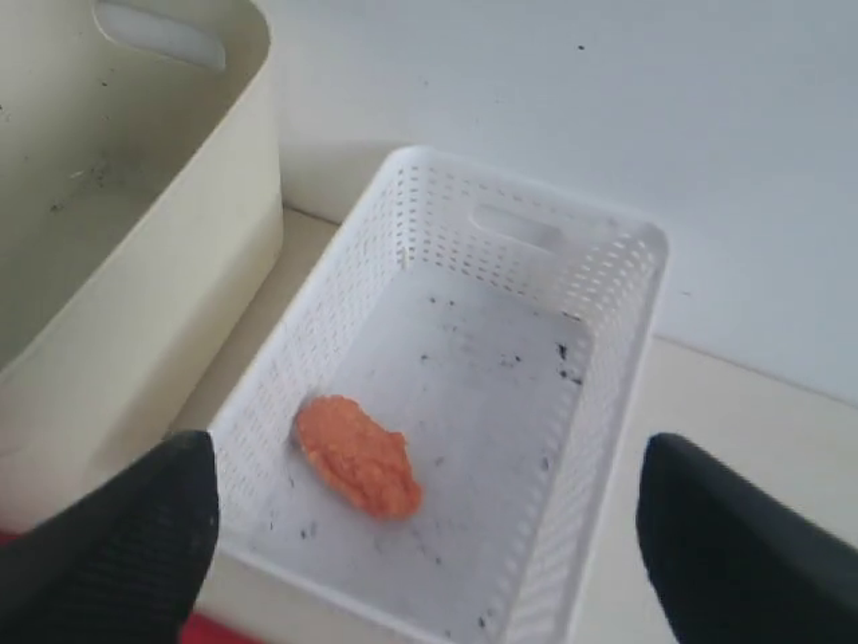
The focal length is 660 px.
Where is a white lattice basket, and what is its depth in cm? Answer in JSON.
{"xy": [477, 302], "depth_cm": 38.7}
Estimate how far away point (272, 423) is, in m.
0.302
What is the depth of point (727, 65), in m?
0.251
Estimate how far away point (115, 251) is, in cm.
21.8
